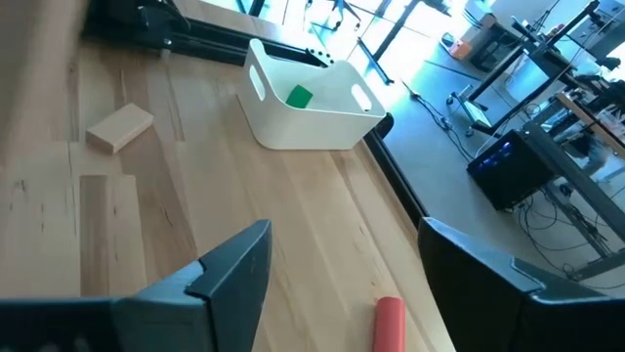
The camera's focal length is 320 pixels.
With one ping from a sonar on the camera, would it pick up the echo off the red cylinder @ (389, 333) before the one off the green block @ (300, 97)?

yes

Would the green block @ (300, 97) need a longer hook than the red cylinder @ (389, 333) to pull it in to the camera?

yes

